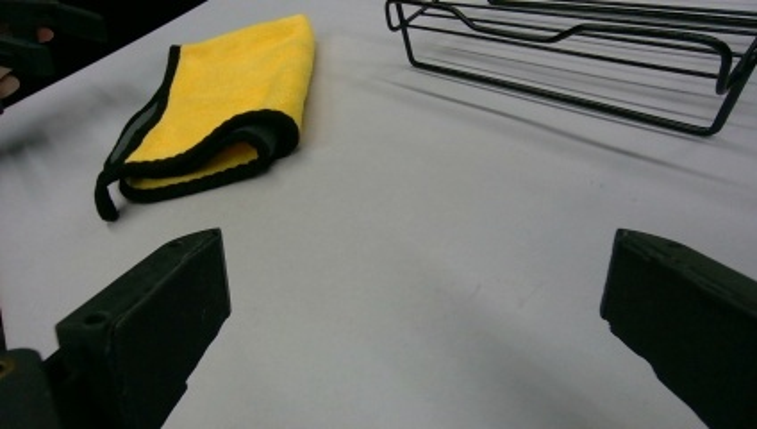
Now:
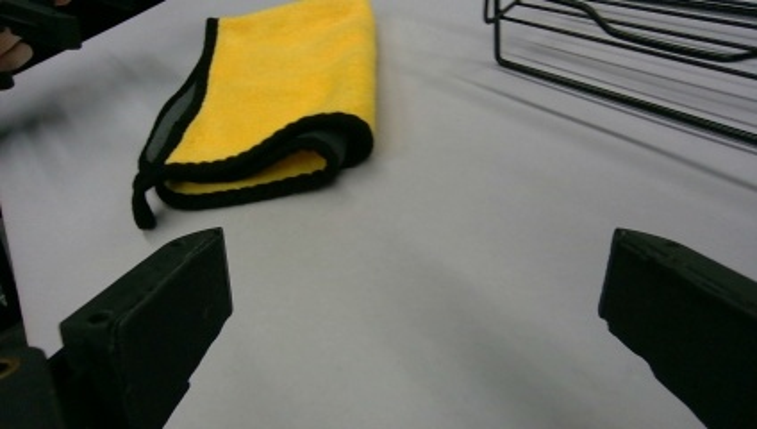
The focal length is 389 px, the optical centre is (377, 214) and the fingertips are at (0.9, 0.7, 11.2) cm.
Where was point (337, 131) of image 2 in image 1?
[267, 126]
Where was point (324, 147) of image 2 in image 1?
[254, 139]
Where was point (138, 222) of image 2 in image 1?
[101, 214]
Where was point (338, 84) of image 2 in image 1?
[271, 89]
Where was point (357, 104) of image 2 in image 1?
[283, 102]
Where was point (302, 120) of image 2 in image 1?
[235, 117]
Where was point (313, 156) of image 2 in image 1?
[247, 148]
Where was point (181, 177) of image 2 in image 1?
[139, 175]
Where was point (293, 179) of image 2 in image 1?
[233, 170]
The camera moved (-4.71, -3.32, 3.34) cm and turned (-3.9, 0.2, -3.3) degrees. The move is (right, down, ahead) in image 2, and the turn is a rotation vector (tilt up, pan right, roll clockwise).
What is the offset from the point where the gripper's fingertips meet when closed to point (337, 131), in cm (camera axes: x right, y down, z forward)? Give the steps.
Match in image 1: (267, 126)
Lens distortion: small
With the camera's turn undone = (267, 126) rotated by (3.9, -0.2, 3.3) degrees = (270, 91)
Shift in x = 270 - 337 = -67 px
Pixels from centre = 270 - 377 = -107 px
Depth = (focal length · move right - pixels from centre · move ahead) / shift = (389 · (-4.71) - (-107) · 3.34) / (-67) = (-1832.19 - (-357.38)) / (-67) = -1474.81 / (-67) = 22.0 cm
Right of the camera = (x - centre x) · depth / focal length = (337 - 377) · 22.0 / 389 = -2.3 cm
Down from the camera = (y - centre y) · depth / focal length = (131 - 214) · 22.0 / 389 = -4.7 cm
From the fingertips = (right, down, depth) - fingertips = (-2.3, -4.7, 22.0) - (0.9, 0.7, 11.2) = (-3.2, -5.4, 10.8) cm
Is that point where the fingertips would close? no
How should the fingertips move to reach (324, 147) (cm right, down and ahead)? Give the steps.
Match in image 1: (254, 139)
Lens distortion: small
With the camera's turn undone = (254, 139) rotated by (3.9, -0.2, 3.3) degrees = (256, 104)
Shift in x = 256 - 324 = -68 px
Pixels from centre = 256 - 377 = -121 px
Depth = (focal length · move right - pixels from centre · move ahead) / shift = (389 · (-4.71) - (-121) · 3.34) / (-68) = (-1832.19 - (-404.14)) / (-68) = -1428.05 / (-68) = 21.0 cm
Right of the camera = (x - centre x) · depth / focal length = (324 - 377) · 21.0 / 389 = -2.9 cm
Down from the camera = (y - centre y) · depth / focal length = (147 - 214) · 21.0 / 389 = -3.6 cm
From the fingertips = (right, down, depth) - fingertips = (-2.9, -3.6, 21.0) - (0.9, 0.7, 11.2) = (-3.8, -4.3, 9.8) cm
Is that point where the fingertips would close? no
